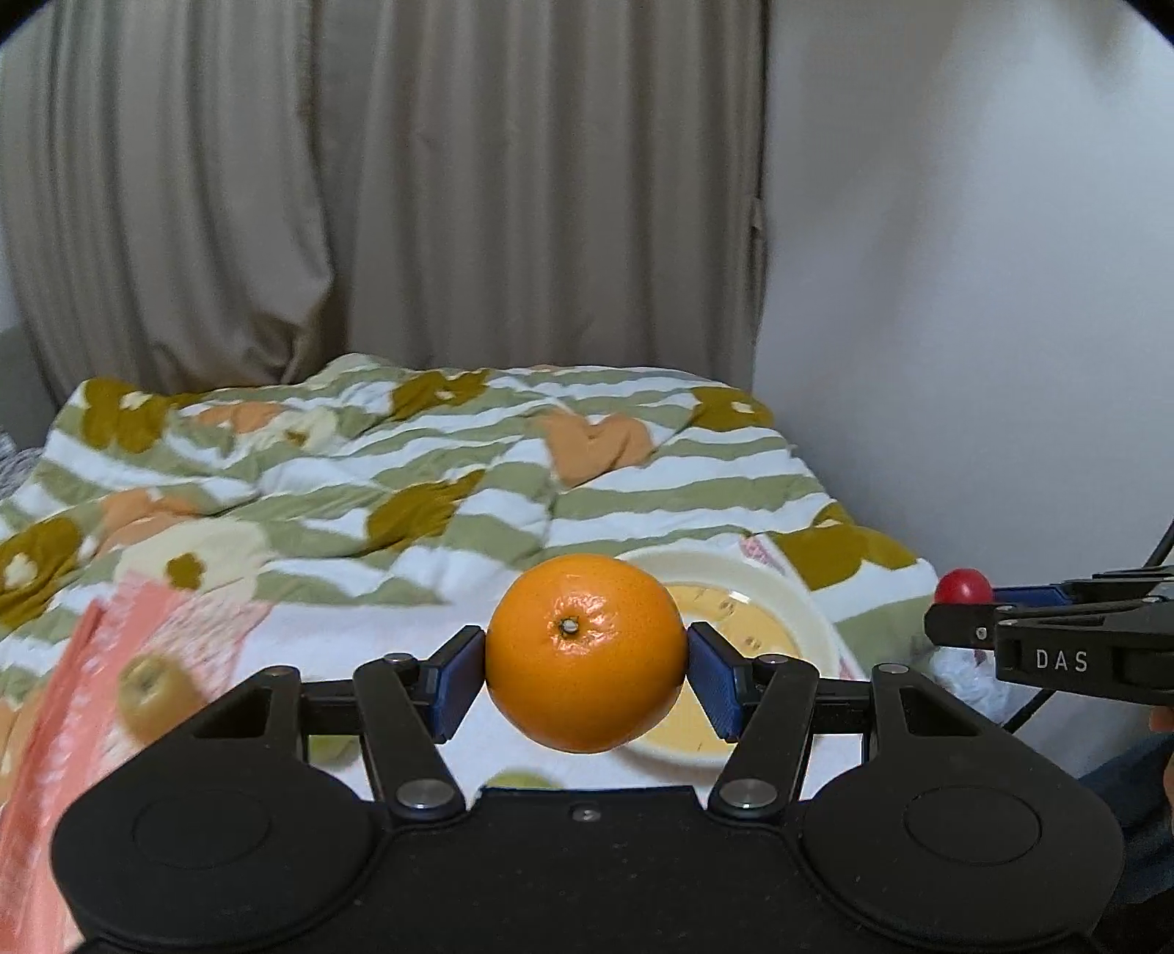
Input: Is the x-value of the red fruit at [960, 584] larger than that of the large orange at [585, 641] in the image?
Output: Yes.
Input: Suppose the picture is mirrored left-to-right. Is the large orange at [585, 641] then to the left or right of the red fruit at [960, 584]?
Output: Right.
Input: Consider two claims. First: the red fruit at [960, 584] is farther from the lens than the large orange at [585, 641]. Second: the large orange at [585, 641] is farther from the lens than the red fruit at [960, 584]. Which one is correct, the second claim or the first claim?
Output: The first claim.
